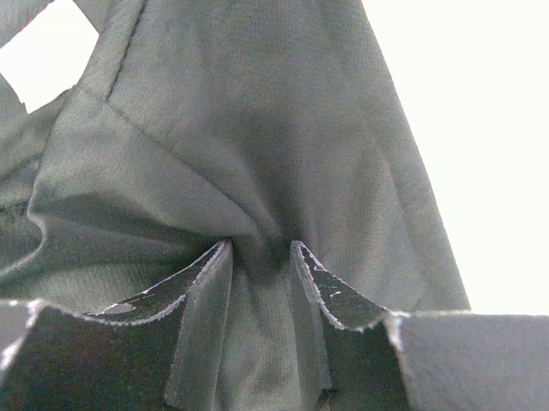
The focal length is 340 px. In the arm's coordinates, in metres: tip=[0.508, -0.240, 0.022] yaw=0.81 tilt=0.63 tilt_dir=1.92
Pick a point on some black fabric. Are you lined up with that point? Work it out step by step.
Black fabric: pixel (243, 120)
Spot straight below the gripper: (259, 246)
Gap right in the picture: about -0.007 m
Gap up in the picture: about 0.055 m
Picture right, in the arm's axes = (cos(yaw), sin(yaw)) = (cos(0.81), sin(0.81)) = (0.689, 0.724)
Picture up, in the arm's axes = (-sin(yaw), cos(yaw)) = (-0.724, 0.689)
Move = gap right * picture right + gap up * picture up = -0.007 * (0.689, 0.724) + 0.055 * (-0.724, 0.689) = (-0.045, 0.033) m
Goal = tip + move = (0.508, -0.240) + (-0.045, 0.033) = (0.463, -0.207) m
Length of the move = sqrt((-0.045)^2 + 0.033^2) = 0.056 m
Lined up (within 0.02 m)? 0.056 >= 0.02, so no
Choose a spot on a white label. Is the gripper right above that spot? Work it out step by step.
White label: pixel (45, 60)
Spot straight below the gripper: (259, 246)
Gap right in the picture: about -0.070 m
Gap up in the picture: about 0.075 m
Picture right, in the arm's axes = (cos(yaw), sin(yaw)) = (cos(0.81), sin(0.81)) = (0.689, 0.724)
Picture up, in the arm's axes = (-sin(yaw), cos(yaw)) = (-0.724, 0.689)
Move = gap right * picture right + gap up * picture up = -0.070 * (0.689, 0.724) + 0.075 * (-0.724, 0.689) = (-0.103, 0.001) m
Goal = tip + move = (0.508, -0.240) + (-0.103, 0.001) = (0.405, -0.239) m
Length of the move = sqrt((-0.103)^2 + 0.001^2) = 0.103 m
Lined up (within 0.02 m)? 0.103 >= 0.02, so no
